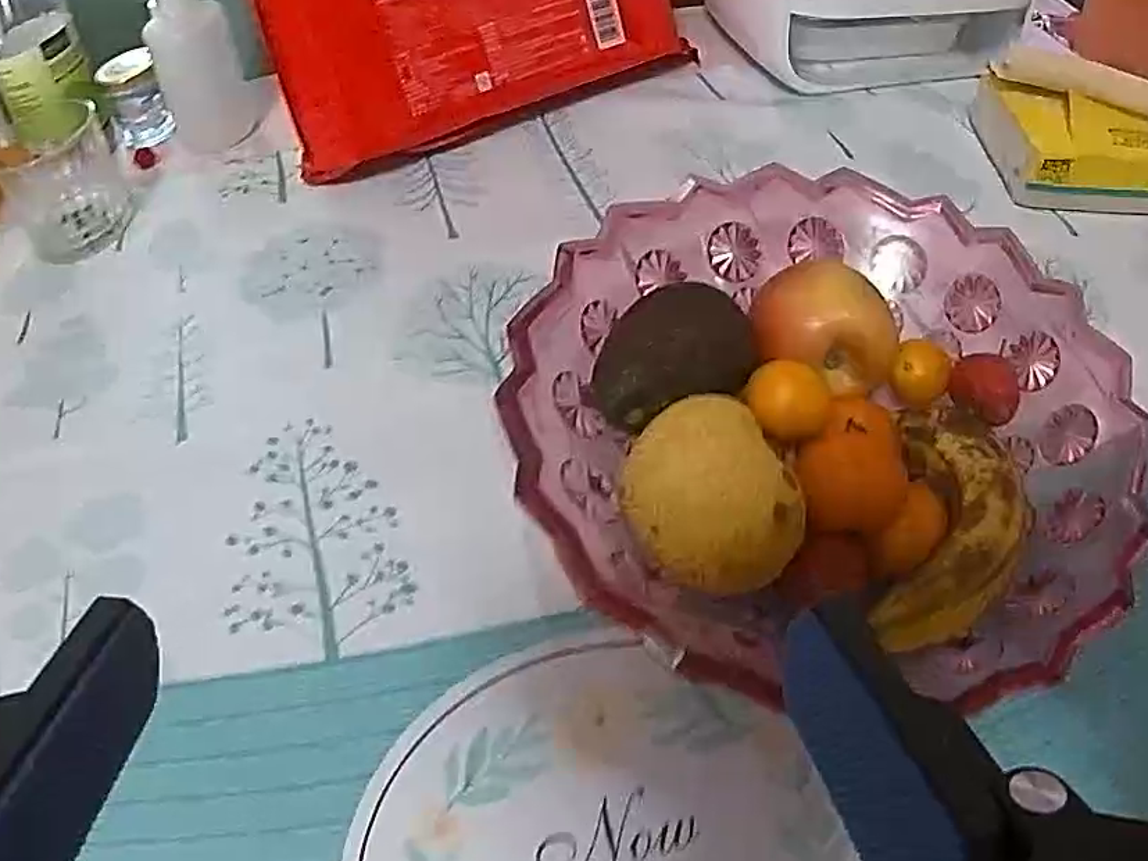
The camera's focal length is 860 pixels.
If the camera had to dodge the apple, which way should it dodge, left or right? Answer in JSON.
Answer:
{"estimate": "left"}
If the camera moved only as far as the yellow pear is away, would it still fall short of the red package? Answer in JSON.
Answer:
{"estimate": "yes"}
Suppose a leash fixed at the camera lets a toy go as far as the apple at most. Could the toy get to the red package? Answer in JSON.
Answer:
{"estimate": "no"}
After mirroring the image left-to-right, would the red package sit to the right or left of the avocado? Answer in JSON.
Answer:
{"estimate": "right"}
If the picture were reflected across its vertical centre line, is the yellow pear then to the left or right of the red package? Answer in JSON.
Answer:
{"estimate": "left"}
A cursor meant for the spotted banana was placed on the avocado by mistake. Which direction, as seen in this photo, corrects it: right or left? Answer in JSON.
Answer:
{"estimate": "right"}
